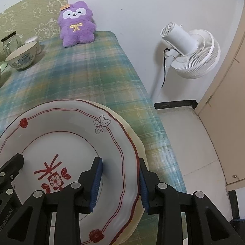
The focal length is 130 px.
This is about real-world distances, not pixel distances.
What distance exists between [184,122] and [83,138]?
1178mm

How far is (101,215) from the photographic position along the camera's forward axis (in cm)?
9.3

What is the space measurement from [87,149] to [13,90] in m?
0.32

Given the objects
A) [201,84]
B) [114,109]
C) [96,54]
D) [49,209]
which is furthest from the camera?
[201,84]

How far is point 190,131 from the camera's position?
1.07 metres

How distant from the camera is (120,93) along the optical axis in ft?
0.79

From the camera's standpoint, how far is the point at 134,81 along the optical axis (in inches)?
10.42

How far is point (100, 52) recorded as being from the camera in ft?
1.12

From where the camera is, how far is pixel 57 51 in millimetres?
361

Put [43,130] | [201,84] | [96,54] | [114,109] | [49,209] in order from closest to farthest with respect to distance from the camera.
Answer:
1. [49,209]
2. [43,130]
3. [114,109]
4. [96,54]
5. [201,84]

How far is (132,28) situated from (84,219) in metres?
0.70

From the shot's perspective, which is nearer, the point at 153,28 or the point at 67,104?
the point at 67,104

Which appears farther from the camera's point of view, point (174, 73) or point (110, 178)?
point (174, 73)

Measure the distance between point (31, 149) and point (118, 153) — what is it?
0.373 ft

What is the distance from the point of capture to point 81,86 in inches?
9.82

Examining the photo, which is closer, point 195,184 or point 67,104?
point 67,104

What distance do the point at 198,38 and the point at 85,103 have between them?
0.60 meters

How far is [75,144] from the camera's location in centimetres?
13.9

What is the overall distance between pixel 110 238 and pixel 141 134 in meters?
0.15

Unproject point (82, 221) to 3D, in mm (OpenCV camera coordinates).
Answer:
(-40, 99, 94)

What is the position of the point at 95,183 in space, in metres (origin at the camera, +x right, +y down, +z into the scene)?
(-0.019, 0.044, 0.082)

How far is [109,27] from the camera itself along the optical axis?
1.569ft

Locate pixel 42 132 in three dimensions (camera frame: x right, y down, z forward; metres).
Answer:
(-0.103, 0.011, 0.140)
